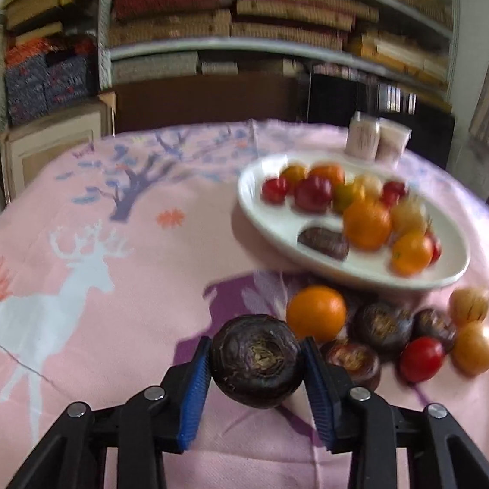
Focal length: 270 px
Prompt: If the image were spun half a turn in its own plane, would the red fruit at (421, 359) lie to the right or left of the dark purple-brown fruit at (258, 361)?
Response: left

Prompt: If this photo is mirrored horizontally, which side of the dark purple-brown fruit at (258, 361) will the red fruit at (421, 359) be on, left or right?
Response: left

